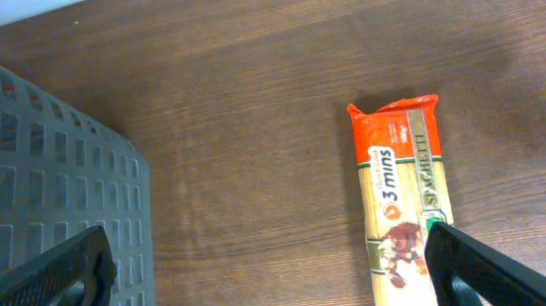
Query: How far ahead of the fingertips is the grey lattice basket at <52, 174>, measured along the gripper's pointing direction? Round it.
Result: About 0.12 metres.
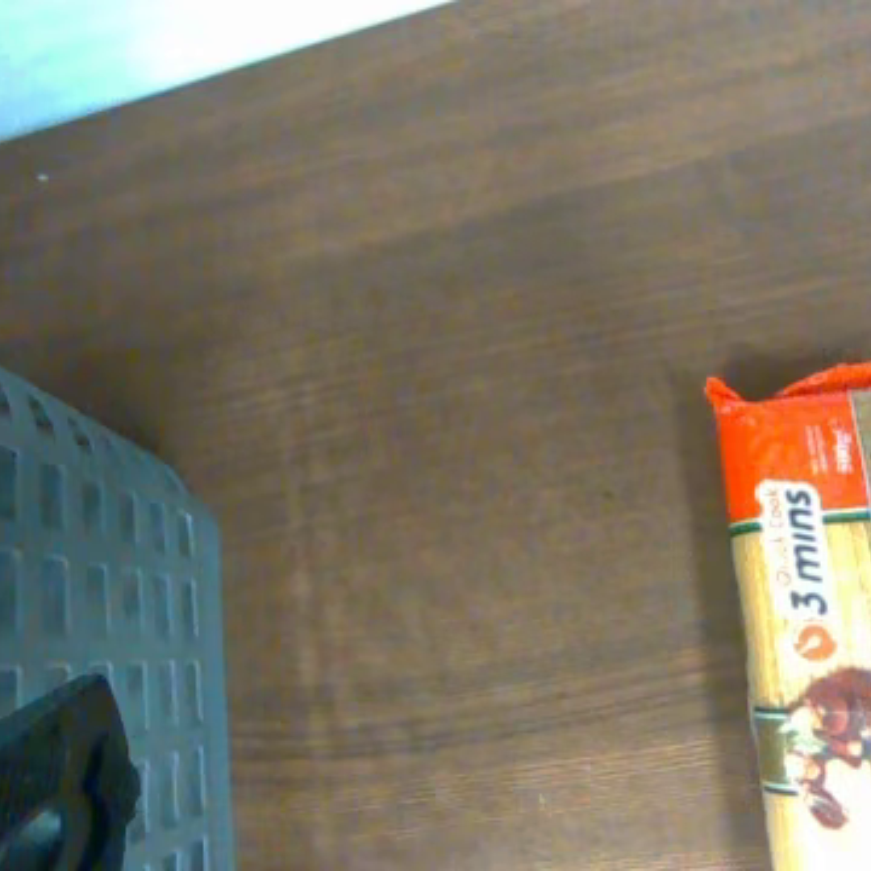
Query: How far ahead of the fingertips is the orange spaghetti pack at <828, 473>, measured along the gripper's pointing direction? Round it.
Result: About 0.21 metres.
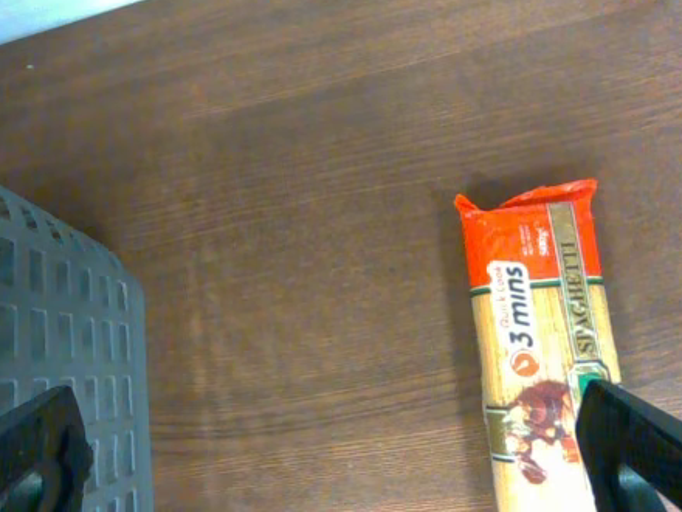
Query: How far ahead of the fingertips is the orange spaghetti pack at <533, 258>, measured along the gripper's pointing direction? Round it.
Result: About 0.21 metres.
